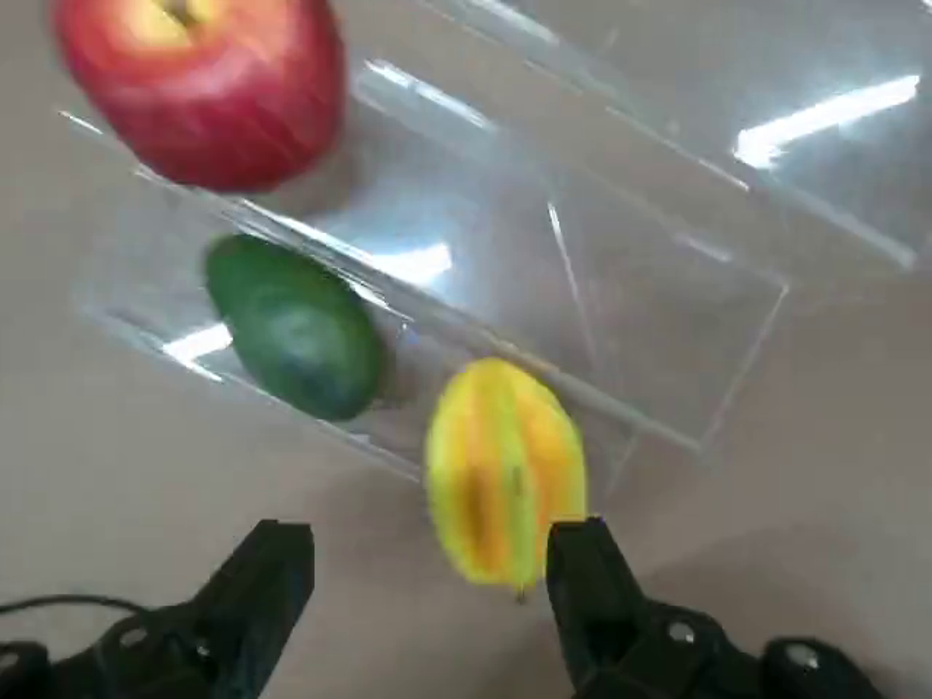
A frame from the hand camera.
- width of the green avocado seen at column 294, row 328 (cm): 5.5
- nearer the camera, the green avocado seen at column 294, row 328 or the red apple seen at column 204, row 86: red apple
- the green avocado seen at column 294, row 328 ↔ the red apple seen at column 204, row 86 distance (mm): 102
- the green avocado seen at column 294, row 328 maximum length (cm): 9.4
